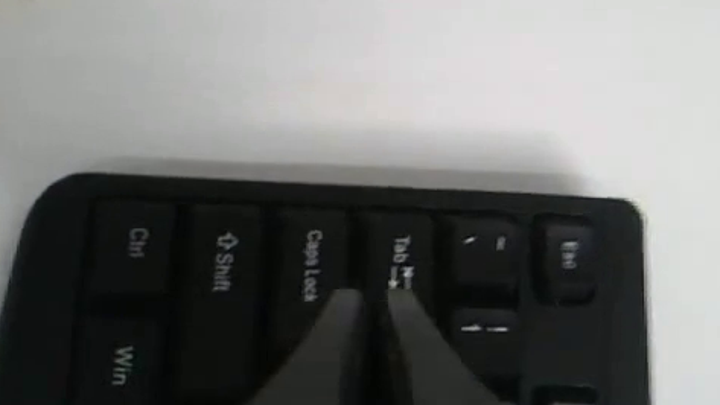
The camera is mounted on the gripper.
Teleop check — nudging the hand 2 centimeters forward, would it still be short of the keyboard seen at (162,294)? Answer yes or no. yes
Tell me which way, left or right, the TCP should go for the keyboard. left
